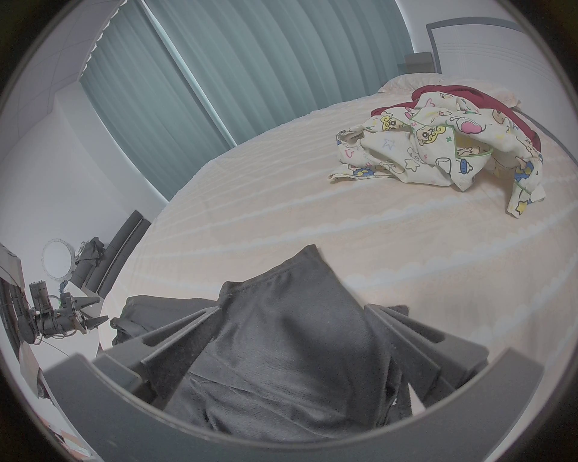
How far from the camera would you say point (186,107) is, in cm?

Approximately 109.2 cm

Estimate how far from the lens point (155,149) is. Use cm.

Approximately 139.7 cm

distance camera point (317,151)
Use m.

Approximately 0.389 m

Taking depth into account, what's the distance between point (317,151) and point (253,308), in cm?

Approximately 39.3 cm

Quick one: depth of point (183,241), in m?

Approximately 0.389 m

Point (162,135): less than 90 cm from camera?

No

